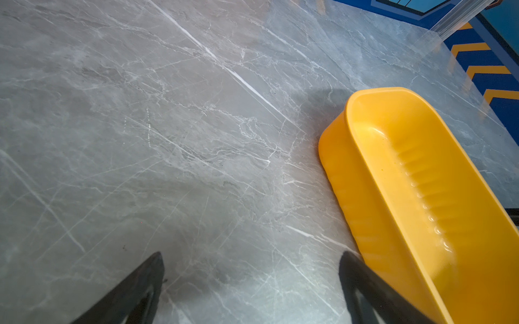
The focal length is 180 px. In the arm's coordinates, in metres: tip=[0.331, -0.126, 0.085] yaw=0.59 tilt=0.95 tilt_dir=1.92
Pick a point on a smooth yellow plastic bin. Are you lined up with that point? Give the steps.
Smooth yellow plastic bin: pixel (435, 232)
Spot straight below the gripper: (226, 259)
Error right in the image ≈ 0.279 m
Error up in the image ≈ 0.025 m
Image right, in the arm's axes = (cos(yaw), sin(yaw)) = (cos(0.59), sin(0.59)) = (0.831, 0.556)
Image up, in the arm's axes = (-sin(yaw), cos(yaw)) = (-0.556, 0.831)
Move = error right × image right + error up × image up = 0.279 × (0.831, 0.556) + 0.025 × (-0.556, 0.831) = (0.218, 0.176) m
Target = tip + move = (0.331, -0.126) + (0.218, 0.176) = (0.549, 0.050) m
Length of the move = √(0.218² + 0.176²) = 0.280 m
Lined up (within 0.02 m)? 0.280 ≥ 0.02, so no
